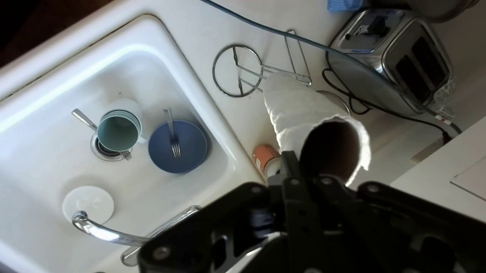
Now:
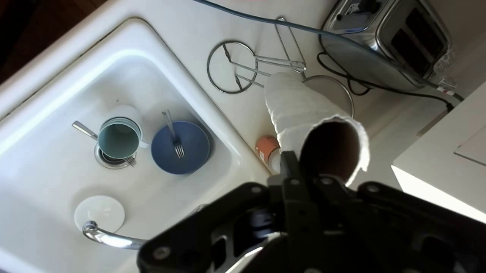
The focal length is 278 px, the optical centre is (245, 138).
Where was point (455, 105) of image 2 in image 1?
[453, 135]
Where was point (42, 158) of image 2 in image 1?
[37, 142]
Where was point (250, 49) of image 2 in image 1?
[257, 56]
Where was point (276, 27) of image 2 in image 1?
[285, 39]
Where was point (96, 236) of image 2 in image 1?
[85, 227]
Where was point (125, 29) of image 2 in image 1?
[137, 24]
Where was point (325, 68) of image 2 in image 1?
[328, 84]
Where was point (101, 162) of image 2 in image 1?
[96, 153]
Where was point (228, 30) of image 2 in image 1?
[237, 34]
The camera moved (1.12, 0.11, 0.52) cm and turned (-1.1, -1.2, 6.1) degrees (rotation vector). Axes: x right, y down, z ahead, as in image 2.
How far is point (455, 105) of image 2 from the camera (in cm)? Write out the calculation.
Same point in image 1: (453, 135)
Lens distortion: small
With the camera's turn undone = (453, 135) rotated by (1.1, 1.2, -6.1) degrees = (461, 107)
Parallax in x = 461 - 455 = 6 px, too small to triangulate
Depth by eye: about 66.1 cm
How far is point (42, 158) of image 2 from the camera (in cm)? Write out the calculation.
Same point in image 1: (37, 142)
Lens distortion: small
With the camera's turn undone = (37, 142) rotated by (1.1, 1.2, -6.1) degrees = (47, 158)
Parallax in x = 47 - 42 = 5 px, too small to triangulate
Depth by eye: about 77.5 cm
